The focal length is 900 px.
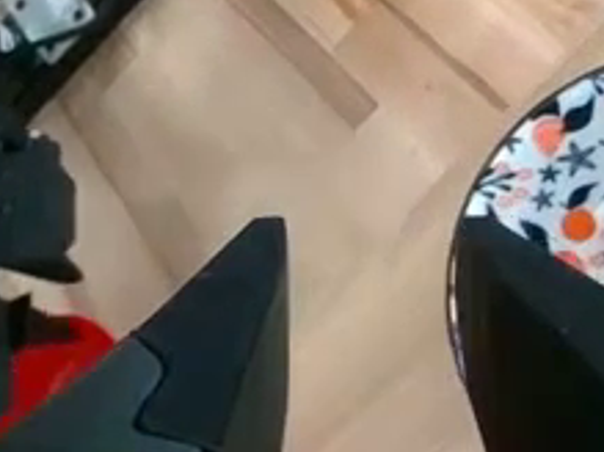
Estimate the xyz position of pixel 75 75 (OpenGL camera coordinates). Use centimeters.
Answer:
(-16.2, 10.8, -63.7)

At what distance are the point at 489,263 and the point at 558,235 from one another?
0.178 meters

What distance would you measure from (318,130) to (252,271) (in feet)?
1.482

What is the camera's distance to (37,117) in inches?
25.45

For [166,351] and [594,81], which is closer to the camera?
[166,351]

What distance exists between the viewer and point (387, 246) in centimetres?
34.0

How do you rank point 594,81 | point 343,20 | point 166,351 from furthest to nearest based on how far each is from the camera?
1. point 343,20
2. point 594,81
3. point 166,351

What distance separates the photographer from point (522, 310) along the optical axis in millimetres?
86

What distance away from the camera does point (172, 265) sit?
1.846 ft

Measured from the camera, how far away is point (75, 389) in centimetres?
6.8

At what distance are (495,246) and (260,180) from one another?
0.454 m

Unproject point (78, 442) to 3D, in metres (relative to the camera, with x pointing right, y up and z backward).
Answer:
(-0.014, -0.014, -0.060)

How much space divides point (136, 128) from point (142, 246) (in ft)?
0.269

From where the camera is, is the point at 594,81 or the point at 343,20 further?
the point at 343,20

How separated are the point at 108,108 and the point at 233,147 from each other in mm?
109

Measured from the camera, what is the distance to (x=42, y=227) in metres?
0.433

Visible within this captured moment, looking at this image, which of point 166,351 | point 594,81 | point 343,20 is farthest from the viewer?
point 343,20

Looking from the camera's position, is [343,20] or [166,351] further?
[343,20]

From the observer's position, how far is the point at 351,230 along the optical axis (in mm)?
513

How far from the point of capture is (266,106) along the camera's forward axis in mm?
557

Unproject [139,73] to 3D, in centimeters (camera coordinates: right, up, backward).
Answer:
(-11.2, 10.6, -61.2)

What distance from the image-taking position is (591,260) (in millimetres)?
265

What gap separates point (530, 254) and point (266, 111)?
47.0cm
